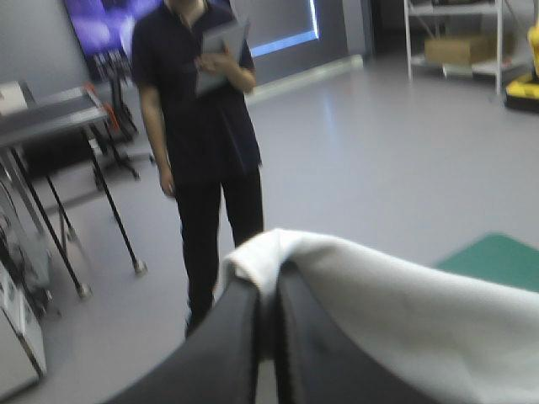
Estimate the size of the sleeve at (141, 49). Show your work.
Physical size ~ 18.1 cm
Opposite edges: (140, 29), (144, 83)
Apparent size = sqrt((144 - 140)**2 + (83 - 29)**2) = 54 px
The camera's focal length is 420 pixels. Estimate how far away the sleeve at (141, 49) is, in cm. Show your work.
Distance = focal length * physical size / apparent size = 420 * 18.1 / 54 = 140.8 cm
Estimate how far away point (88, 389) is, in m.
1.907
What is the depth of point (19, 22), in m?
4.489
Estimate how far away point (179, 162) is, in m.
1.652
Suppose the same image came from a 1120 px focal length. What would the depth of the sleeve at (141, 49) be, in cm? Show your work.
Distance = focal length * physical size / apparent size = 1120 * 18.1 / 54 = 375.4 cm
